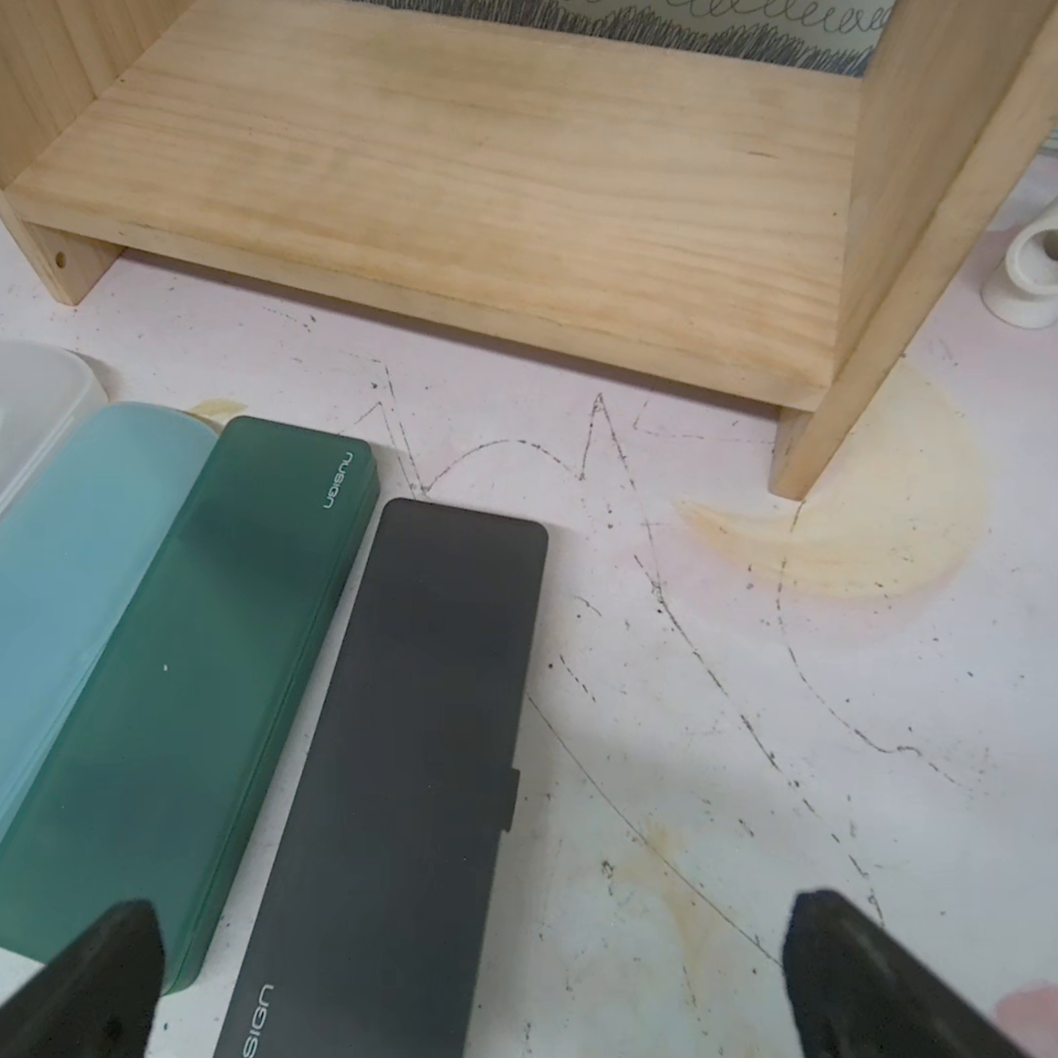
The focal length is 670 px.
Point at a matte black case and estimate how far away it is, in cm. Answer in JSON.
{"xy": [346, 1025], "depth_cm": 19.3}
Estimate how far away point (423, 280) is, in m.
0.277
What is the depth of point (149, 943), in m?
0.097
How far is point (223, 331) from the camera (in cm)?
35.8
